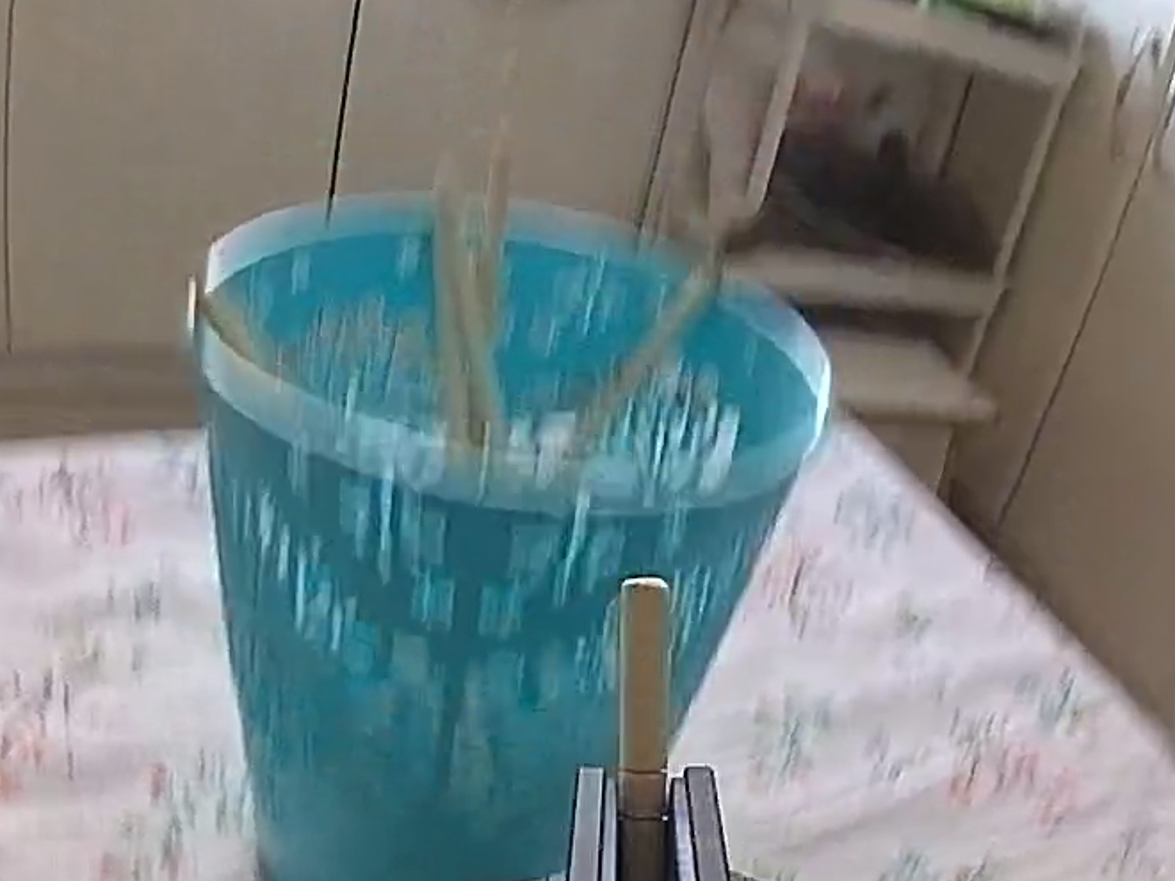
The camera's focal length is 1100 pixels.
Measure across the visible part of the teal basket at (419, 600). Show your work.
Real size ≈ 10.8 cm
Edges: (226, 601), (762, 546)
Apparent size = √((762 - 226)² + (601 - 546)²) = 539 px
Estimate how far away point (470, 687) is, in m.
0.197
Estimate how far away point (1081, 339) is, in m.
1.107
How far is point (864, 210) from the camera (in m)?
1.164
